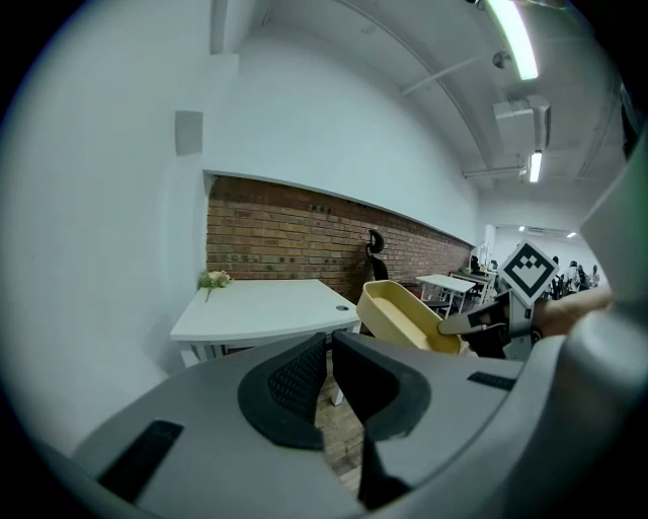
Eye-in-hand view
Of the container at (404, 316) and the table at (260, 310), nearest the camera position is the container.
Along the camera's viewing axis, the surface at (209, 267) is 86 centimeters out.
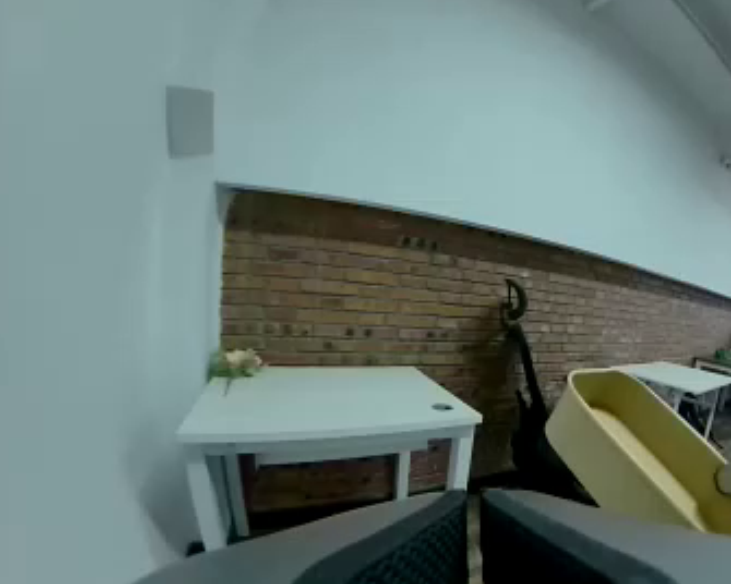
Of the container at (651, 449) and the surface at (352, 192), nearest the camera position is the container at (651, 449).
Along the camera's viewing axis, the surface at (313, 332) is 138 centimeters out.
